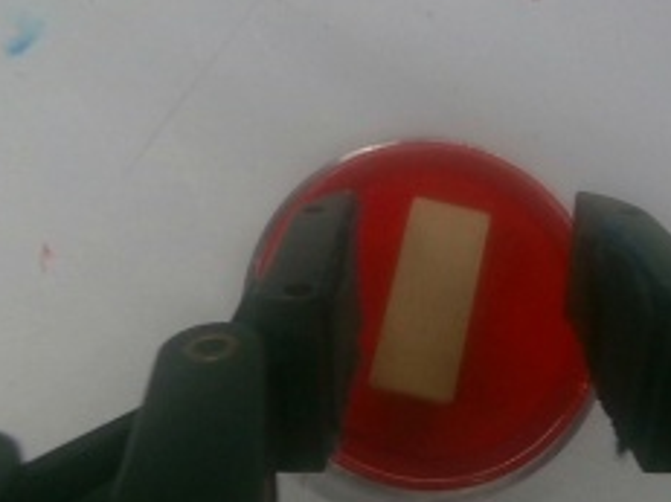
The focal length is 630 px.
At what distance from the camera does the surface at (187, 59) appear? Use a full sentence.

The distance from the camera to the surface at (187, 59) is 171mm.

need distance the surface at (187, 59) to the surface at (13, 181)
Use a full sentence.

The 3D distance between the surface at (187, 59) and the surface at (13, 181) comes to 52mm.

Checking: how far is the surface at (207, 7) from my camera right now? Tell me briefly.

The camera is separated from the surface at (207, 7) by 175mm.

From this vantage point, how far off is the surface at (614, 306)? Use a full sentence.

The picture puts the surface at (614, 306) at a depth of 83mm.

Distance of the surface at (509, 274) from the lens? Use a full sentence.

The estimated depth of the surface at (509, 274) from the camera is 135mm.

